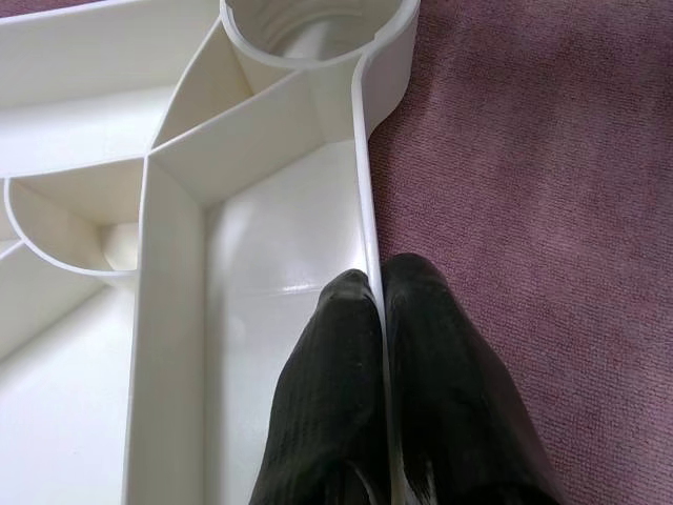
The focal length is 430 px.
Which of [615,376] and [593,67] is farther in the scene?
[593,67]

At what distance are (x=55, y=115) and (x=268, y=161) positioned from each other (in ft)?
0.358

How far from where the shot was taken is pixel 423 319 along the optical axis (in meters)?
0.069

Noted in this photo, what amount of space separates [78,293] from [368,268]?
108mm

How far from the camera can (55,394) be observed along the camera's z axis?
0.457 feet

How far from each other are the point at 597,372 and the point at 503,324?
2.7 cm

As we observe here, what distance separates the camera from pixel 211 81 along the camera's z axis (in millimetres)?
137

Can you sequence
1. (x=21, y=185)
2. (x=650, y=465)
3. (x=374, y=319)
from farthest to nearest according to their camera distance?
(x=21, y=185) → (x=650, y=465) → (x=374, y=319)

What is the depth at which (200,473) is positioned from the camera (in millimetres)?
116

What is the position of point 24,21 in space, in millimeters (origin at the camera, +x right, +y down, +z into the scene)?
(-117, -85, 154)

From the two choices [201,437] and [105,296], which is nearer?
[201,437]

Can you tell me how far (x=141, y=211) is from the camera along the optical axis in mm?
122

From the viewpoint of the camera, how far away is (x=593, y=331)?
0.116 m

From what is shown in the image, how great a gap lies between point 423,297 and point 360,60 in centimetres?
8.0

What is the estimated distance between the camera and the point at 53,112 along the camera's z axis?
0.181 meters

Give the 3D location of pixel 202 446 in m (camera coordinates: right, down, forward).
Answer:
(-0.040, 0.056, 0.120)

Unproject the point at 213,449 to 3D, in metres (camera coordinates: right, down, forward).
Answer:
(-0.037, 0.057, 0.119)

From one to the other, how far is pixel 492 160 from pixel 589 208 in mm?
32

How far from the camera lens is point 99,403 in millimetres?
133

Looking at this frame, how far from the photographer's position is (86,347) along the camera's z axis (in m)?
0.142

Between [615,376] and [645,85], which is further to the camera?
[645,85]

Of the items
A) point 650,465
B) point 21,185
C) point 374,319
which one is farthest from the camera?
point 21,185

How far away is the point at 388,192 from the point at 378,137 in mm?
21
